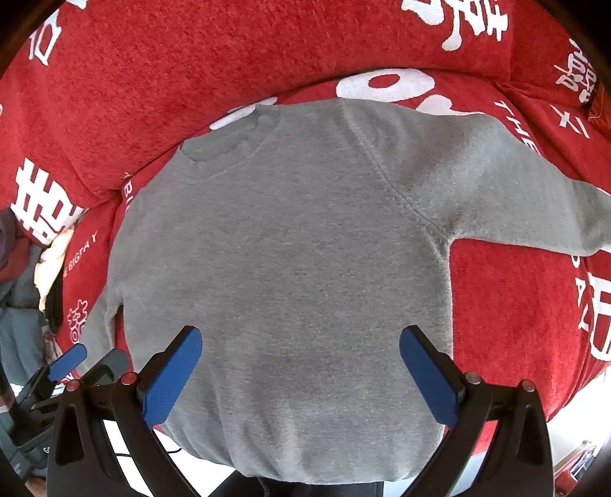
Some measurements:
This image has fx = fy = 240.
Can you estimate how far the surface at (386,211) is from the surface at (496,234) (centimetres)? 11.4 cm.
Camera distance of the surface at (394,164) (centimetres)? 20.3 cm.
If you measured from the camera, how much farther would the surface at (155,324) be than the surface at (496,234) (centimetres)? 10.5 cm.
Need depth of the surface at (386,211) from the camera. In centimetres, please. 19.9 cm.
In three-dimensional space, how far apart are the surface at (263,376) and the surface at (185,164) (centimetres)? 30.4 cm.
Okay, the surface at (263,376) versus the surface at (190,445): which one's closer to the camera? The surface at (263,376).
